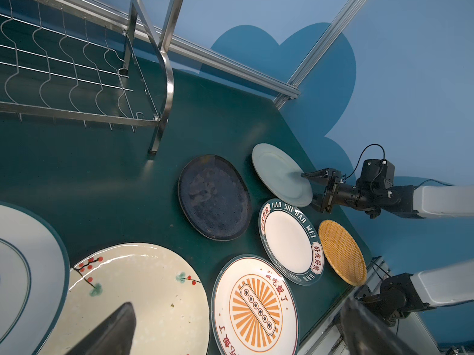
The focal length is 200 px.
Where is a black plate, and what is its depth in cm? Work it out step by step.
Position in the image: (212, 191)
Edges: (193, 159), (235, 238)
Apparent size = sqrt((235 - 193)^2 + (238 - 159)^2) = 89 px
True size ≈ 17.5 cm
Depth = focal length * true size / apparent size = 200 * 17.5 / 89 = 39.3 cm
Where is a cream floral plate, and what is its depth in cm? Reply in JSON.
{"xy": [139, 273], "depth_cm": 27.5}
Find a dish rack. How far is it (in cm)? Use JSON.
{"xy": [60, 70], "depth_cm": 37.6}
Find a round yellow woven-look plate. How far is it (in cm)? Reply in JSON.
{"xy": [342, 250], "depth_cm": 59.9}
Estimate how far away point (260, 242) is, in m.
0.44
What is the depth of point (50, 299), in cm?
20.1
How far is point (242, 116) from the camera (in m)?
0.67
